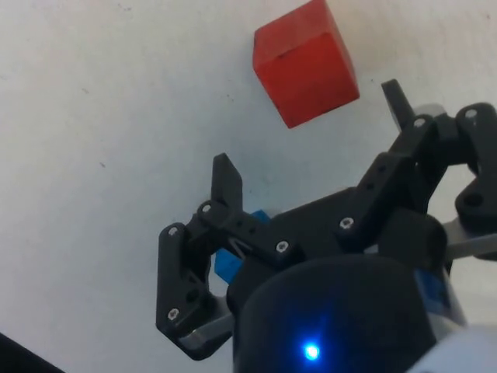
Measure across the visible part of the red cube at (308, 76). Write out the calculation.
Actual size ≈ 6.6 cm
Edge pixels: (282, 17), (324, 113)
Apparent size = √((324 - 282)² + (113 - 17)²) = 105 px
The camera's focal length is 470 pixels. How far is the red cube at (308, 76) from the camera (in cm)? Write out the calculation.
Depth = focal length · actual size / apparent size = 470 · 6.6 / 105 = 29.5 cm
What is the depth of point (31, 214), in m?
0.437
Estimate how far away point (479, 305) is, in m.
0.507
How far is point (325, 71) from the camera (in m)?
0.276
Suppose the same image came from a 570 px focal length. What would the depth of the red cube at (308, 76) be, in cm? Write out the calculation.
Depth = focal length · actual size / apparent size = 570 · 6.6 / 105 = 35.8 cm
